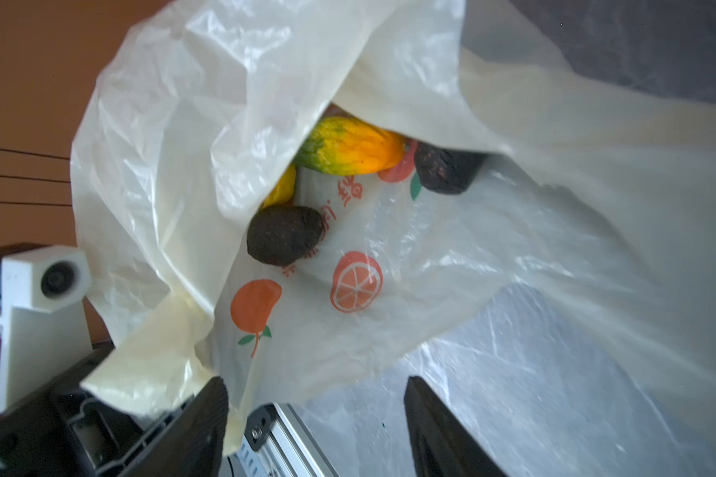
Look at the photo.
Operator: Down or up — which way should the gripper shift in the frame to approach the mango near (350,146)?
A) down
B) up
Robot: B
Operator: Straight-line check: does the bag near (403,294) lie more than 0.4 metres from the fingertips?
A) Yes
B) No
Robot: B
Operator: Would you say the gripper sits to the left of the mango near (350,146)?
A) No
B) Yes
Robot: B
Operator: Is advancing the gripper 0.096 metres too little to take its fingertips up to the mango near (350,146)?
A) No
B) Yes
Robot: B
